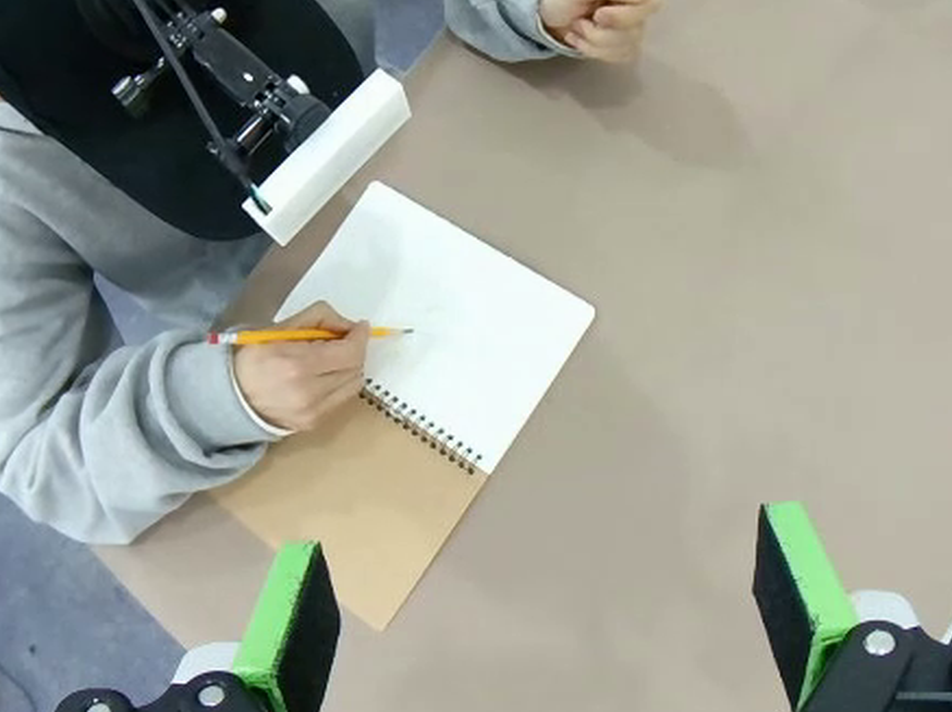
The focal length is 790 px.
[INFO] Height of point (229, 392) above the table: 8 centimetres
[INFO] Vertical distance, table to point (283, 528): 0 centimetres
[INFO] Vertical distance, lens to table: 55 centimetres
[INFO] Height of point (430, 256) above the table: 0 centimetres
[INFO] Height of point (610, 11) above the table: 12 centimetres
